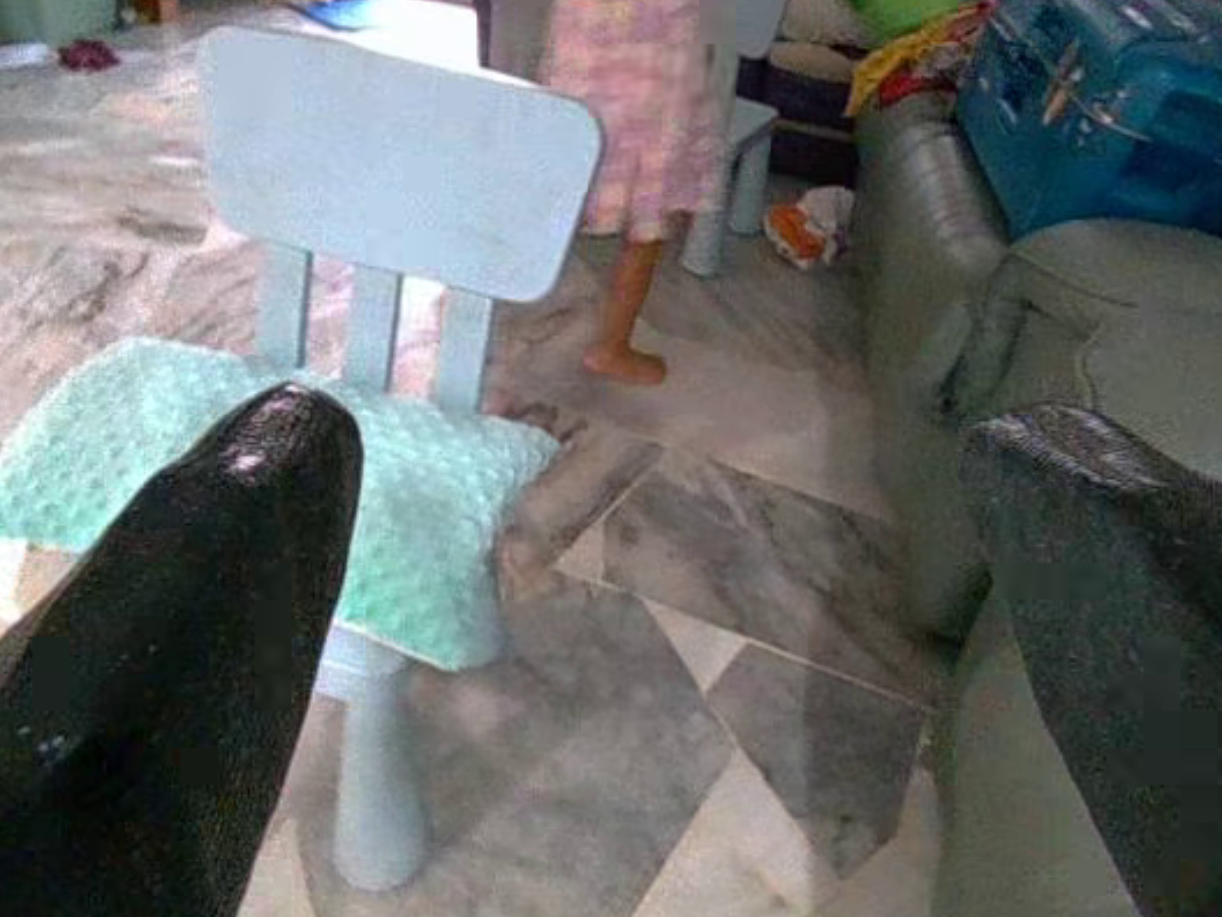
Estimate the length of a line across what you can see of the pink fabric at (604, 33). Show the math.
Physical size ~ 18.9 cm
Edges: (552, 39), (697, 25)
Apparent size = sqrt((697 - 552)**2 + (39 - 25)**2) = 146 px
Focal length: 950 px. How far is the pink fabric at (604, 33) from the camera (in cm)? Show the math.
Distance from the camera = focal length * physical size / apparent size = 950 * 18.9 / 146 = 123.0 cm
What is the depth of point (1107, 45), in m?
0.99
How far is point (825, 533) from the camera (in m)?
1.32
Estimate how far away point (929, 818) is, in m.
0.99
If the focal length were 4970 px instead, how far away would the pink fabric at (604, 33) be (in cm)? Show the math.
Distance from the camera = focal length * physical size / apparent size = 4970 * 18.9 / 146 = 643.4 cm
